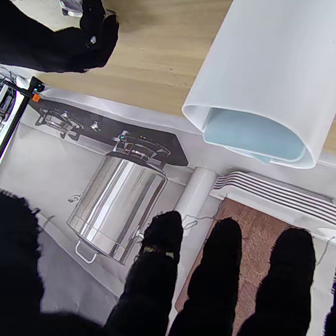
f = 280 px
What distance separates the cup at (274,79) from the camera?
About 15.6cm
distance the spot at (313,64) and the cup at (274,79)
About 2.7cm
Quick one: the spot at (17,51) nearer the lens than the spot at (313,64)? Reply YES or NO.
NO
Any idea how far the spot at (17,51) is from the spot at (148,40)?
About 16.0cm
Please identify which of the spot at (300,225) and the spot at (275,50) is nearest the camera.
The spot at (275,50)
